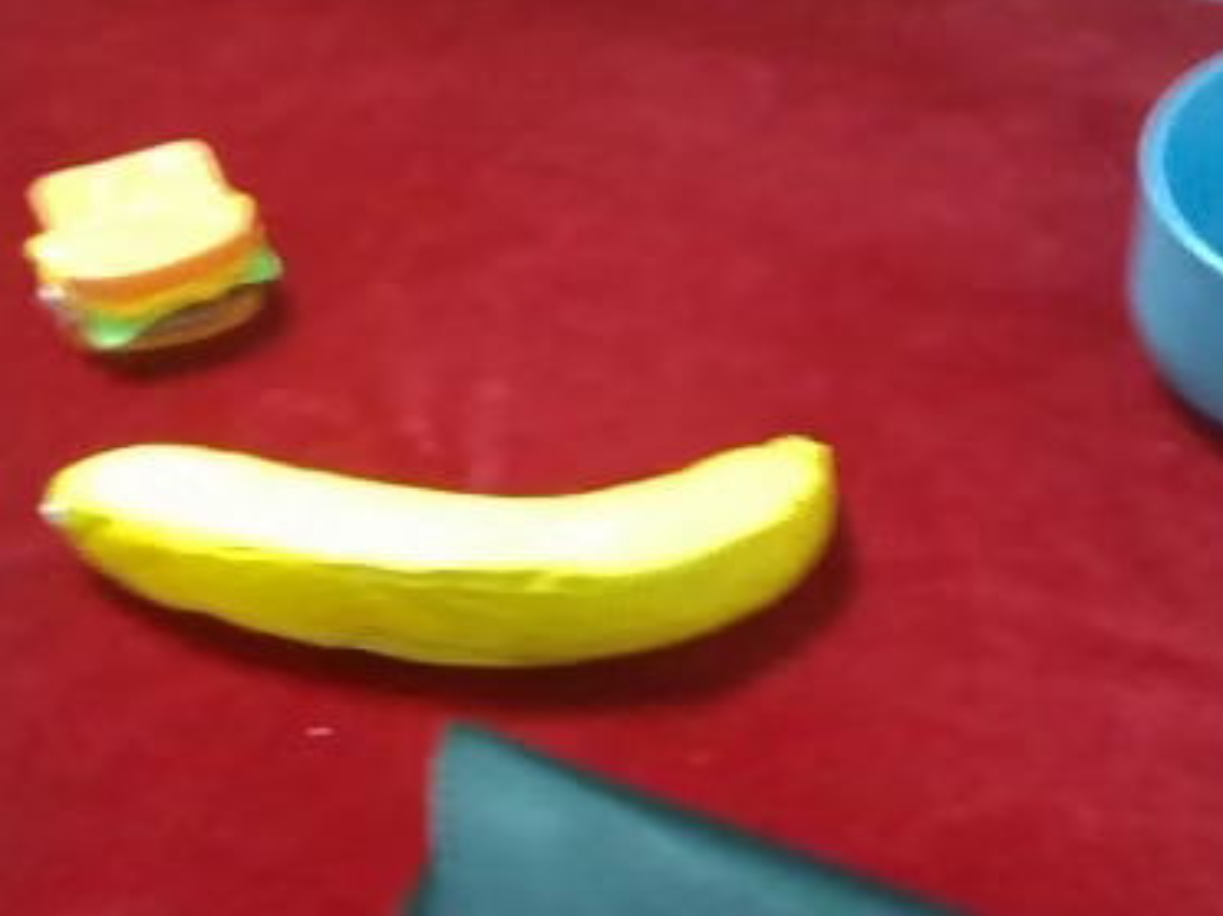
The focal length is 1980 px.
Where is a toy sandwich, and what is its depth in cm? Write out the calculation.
Location: (149, 255)
Edge pixels: (38, 277), (259, 222)
Size in the image = sqrt((259 - 38)^2 + (277 - 222)^2) = 228 px
Real size ≈ 6.0 cm
Distance = focal length * real size / size in the image = 1980 * 6.0 / 228 = 52.1 cm
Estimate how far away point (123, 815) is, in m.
0.452
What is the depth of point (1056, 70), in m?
0.605
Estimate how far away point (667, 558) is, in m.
0.451
